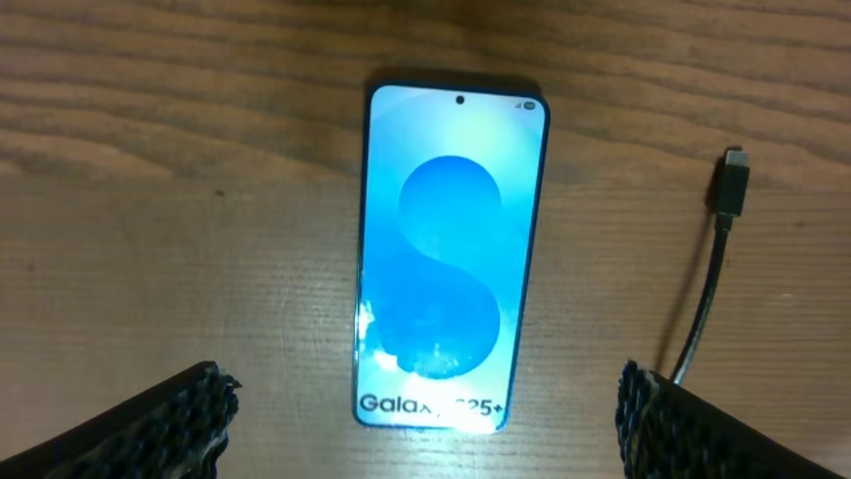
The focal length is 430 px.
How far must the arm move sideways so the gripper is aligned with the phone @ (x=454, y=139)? Right by 0.4 inches.
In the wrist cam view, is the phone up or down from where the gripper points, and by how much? Up by 1.2 inches.
